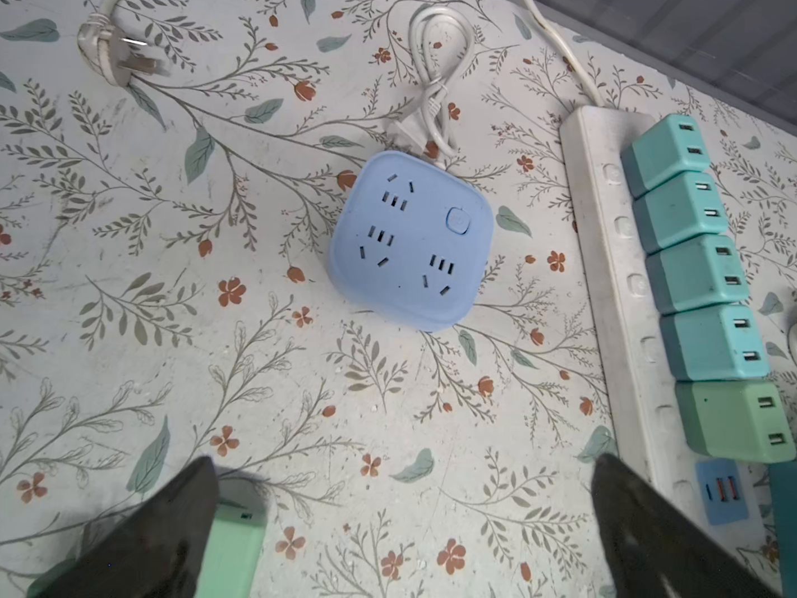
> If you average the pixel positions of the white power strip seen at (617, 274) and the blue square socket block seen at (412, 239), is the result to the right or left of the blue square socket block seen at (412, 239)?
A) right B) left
A
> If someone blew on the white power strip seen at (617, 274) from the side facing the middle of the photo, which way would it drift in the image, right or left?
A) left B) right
B
